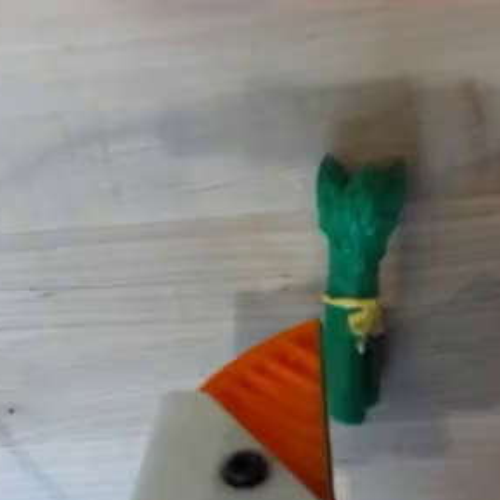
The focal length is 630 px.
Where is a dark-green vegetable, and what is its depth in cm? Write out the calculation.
Position in the image: (352, 284)
Edge pixels: (344, 423), (363, 164)
Span in the image = √((363 − 344)² + (423 − 164)²) = 260 px
Real span ≈ 9.6 cm
Distance from the camera = focal length × real span / span in the image = 630 × 9.6 / 260 = 23.3 cm
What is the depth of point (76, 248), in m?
0.259
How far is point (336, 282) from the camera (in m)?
0.240
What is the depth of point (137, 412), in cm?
27.1
